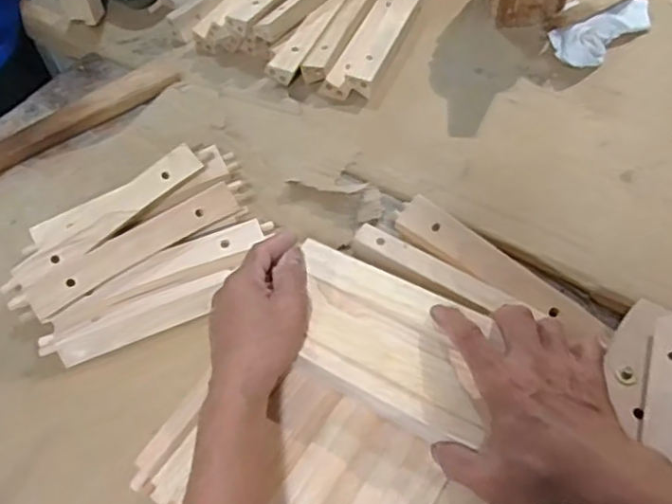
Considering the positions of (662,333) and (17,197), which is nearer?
(662,333)

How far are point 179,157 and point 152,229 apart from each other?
0.368ft

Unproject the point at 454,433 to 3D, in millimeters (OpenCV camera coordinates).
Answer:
(88, 134, 490)

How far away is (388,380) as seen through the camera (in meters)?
0.515

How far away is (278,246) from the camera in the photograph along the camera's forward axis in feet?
1.864

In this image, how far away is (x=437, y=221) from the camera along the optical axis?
29.46 inches

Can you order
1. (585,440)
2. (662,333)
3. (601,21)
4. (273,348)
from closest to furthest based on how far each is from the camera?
(585,440), (273,348), (662,333), (601,21)

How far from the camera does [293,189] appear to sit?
2.636 feet

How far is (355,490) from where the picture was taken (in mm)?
507

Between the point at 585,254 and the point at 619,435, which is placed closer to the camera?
the point at 619,435

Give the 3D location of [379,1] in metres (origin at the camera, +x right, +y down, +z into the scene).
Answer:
(0.068, -0.396, 0.985)

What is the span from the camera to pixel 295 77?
0.912 meters

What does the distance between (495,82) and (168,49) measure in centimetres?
51.3

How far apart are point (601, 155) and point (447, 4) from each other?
1.159 feet

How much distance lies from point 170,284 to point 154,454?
240 millimetres

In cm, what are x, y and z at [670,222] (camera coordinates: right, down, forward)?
(39.3, -3.7, 76.8)

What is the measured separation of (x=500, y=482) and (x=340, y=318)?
0.580ft

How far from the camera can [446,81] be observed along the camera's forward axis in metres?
0.914

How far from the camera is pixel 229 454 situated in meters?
0.439

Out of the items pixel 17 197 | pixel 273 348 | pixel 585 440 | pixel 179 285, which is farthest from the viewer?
pixel 17 197

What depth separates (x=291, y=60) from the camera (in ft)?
2.983

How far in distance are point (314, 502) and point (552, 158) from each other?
0.545 meters

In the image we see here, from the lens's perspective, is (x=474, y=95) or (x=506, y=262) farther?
(x=474, y=95)
